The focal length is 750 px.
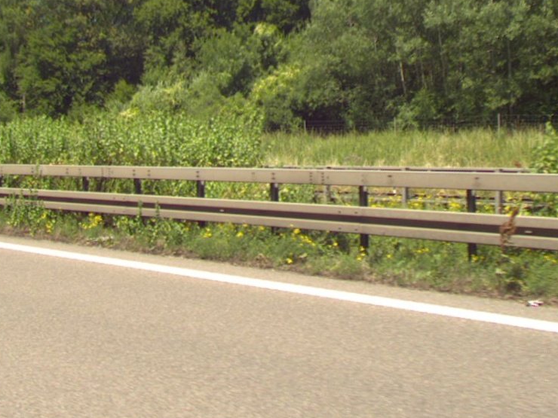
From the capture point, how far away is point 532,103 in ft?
121

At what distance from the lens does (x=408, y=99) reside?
41.4 metres

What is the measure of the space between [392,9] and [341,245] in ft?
103

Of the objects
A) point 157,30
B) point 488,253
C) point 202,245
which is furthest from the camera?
point 157,30

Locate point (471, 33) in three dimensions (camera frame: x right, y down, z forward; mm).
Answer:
(8642, -7750, 34612)

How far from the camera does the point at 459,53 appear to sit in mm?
36199

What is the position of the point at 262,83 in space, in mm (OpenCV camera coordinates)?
(-1147, -7942, 48855)

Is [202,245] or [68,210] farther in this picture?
[68,210]

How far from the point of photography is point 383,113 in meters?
41.5

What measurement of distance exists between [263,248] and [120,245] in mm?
2418

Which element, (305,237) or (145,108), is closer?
(305,237)

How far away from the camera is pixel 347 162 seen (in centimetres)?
1075

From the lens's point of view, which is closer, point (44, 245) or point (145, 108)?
point (44, 245)

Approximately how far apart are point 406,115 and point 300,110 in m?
5.97

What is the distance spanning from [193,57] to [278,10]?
12204 millimetres

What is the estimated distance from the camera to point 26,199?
41.7 ft

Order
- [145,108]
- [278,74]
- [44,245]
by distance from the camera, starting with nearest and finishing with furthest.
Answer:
1. [44,245]
2. [278,74]
3. [145,108]

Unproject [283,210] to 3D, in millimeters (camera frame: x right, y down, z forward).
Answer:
(39, 15, 9348)

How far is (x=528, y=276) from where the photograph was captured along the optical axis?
763 cm

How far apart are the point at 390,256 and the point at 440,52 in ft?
109

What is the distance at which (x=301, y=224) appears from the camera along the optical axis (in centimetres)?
923

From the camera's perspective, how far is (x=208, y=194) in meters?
12.2

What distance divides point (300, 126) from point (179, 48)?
34.4 meters
